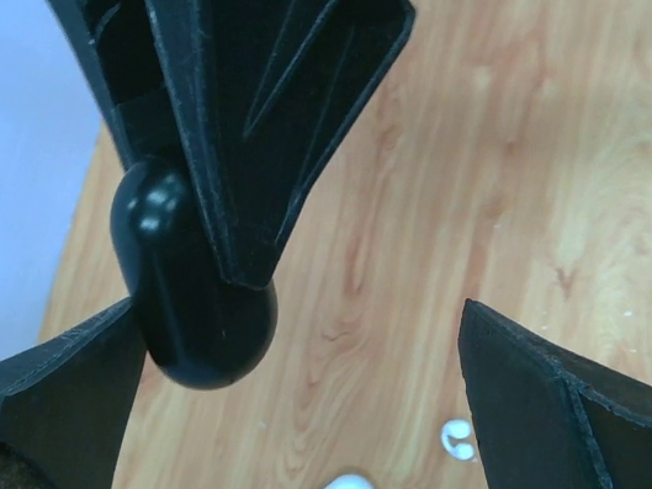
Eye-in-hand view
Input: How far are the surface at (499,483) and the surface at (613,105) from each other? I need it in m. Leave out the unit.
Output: 0.367
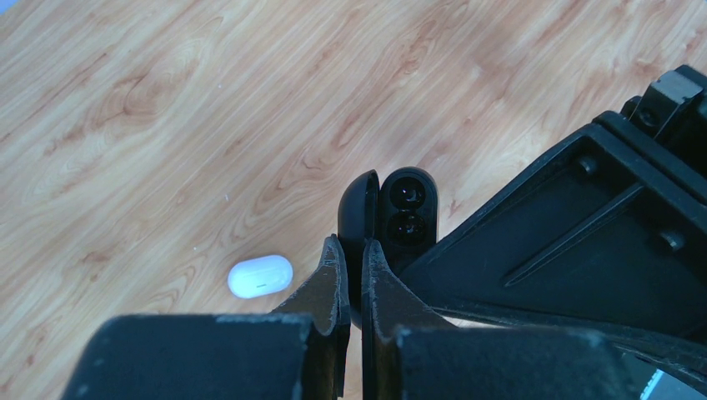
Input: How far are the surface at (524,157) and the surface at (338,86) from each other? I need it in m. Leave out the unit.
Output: 0.257
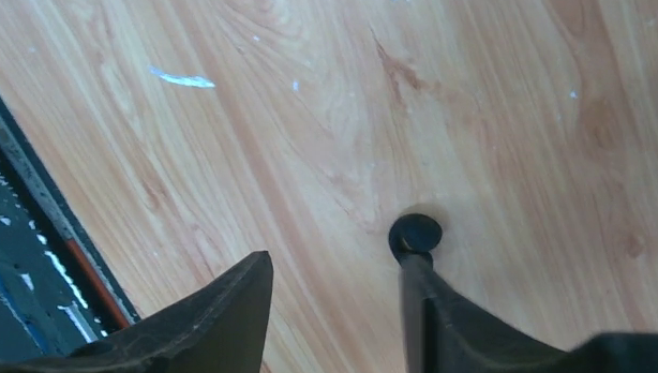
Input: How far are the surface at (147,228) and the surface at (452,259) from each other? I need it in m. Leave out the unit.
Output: 0.163
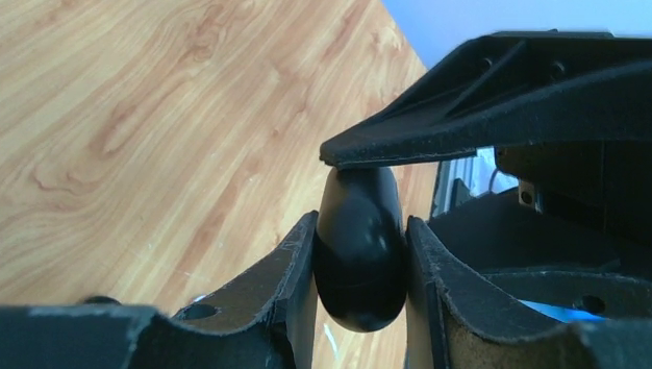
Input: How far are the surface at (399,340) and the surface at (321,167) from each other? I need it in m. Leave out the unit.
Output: 0.208
